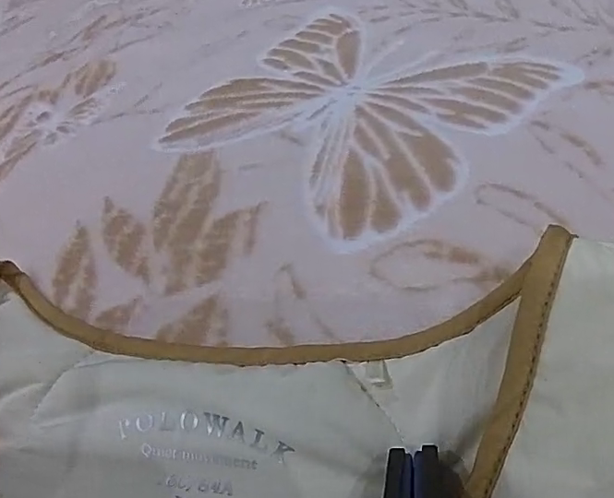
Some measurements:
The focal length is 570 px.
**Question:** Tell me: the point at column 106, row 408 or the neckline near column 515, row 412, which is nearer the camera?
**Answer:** the neckline near column 515, row 412

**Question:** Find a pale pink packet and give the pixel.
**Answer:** pale pink packet not found

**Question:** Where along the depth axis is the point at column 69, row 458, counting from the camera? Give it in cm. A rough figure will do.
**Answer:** 12 cm

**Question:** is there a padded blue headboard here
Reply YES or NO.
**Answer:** NO

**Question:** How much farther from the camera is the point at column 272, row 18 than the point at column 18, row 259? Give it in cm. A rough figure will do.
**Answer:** 10 cm

